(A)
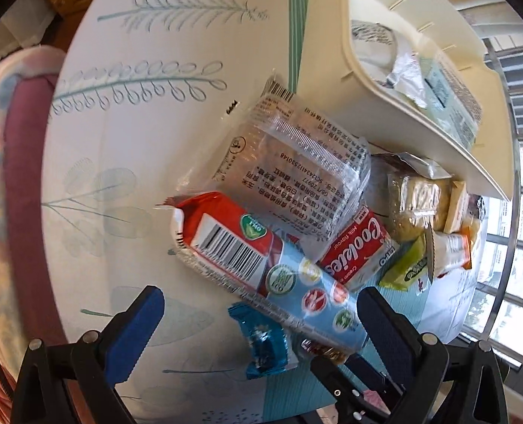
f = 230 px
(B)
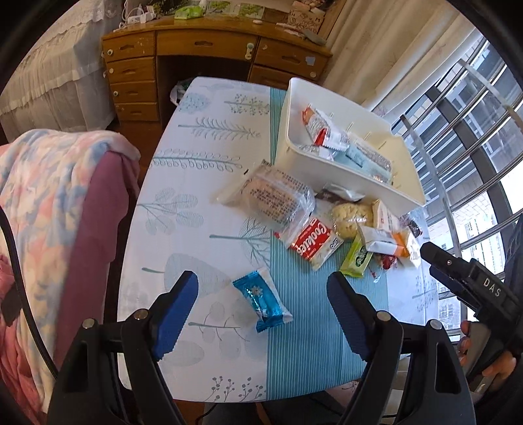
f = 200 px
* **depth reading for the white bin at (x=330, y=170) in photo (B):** 28cm
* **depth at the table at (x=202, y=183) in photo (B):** 30cm
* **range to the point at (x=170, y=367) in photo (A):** 16cm
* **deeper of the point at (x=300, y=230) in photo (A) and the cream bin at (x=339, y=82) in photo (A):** the point at (x=300, y=230) in photo (A)
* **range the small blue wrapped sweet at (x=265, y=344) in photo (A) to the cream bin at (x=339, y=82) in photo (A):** 19cm
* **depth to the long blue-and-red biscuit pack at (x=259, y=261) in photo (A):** 11cm
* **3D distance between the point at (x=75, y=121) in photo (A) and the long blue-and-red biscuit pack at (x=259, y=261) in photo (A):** 18cm
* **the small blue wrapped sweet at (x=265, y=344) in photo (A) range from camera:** 16cm
